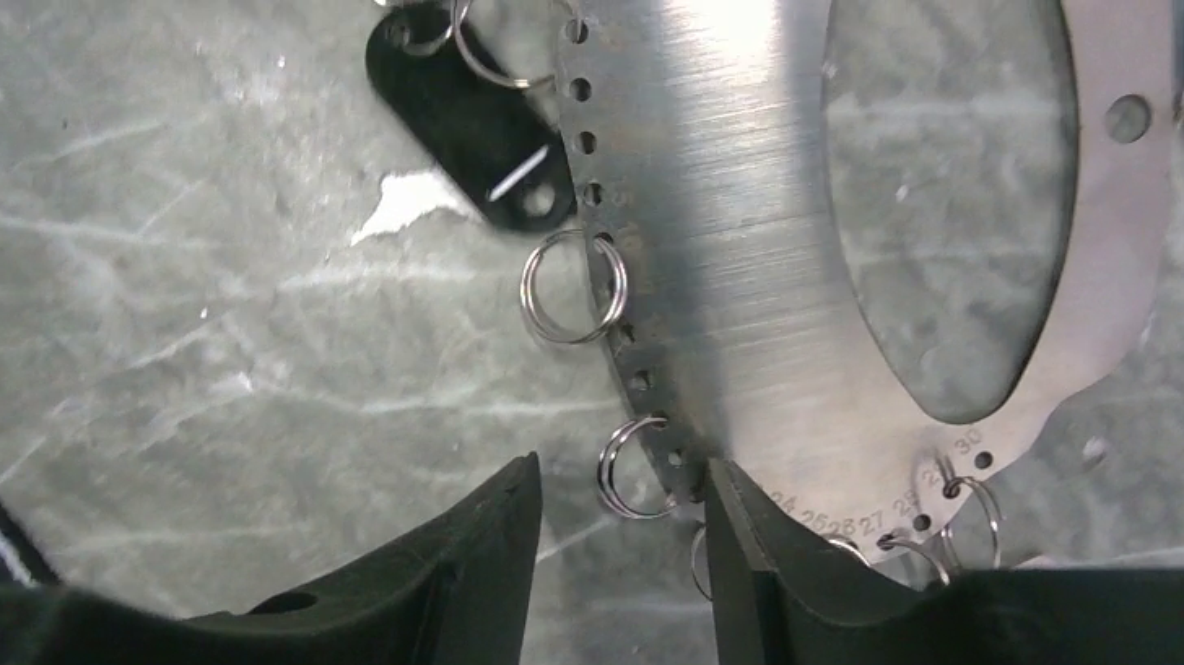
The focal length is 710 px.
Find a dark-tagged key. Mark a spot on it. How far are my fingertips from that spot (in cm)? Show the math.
Where the fingertips would meet: at (622, 476), depth: about 14.9 cm
Dark-tagged key: at (472, 121), depth: about 13.5 cm
Ahead = object depth - fingertip depth = 13.5 - 14.9 = -1.4 cm
Right of the fingertips: about -2.8 cm
Down from the fingertips: about -7.0 cm
Total distance = sqrt(ahead^2 + right^2 + down^2) = sqrt((-1.4)^2 + (-2.8)^2 + (-7.0)^2) = 7.7 cm
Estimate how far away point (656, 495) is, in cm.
15.9
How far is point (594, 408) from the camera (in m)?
0.154
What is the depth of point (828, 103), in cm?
14.0
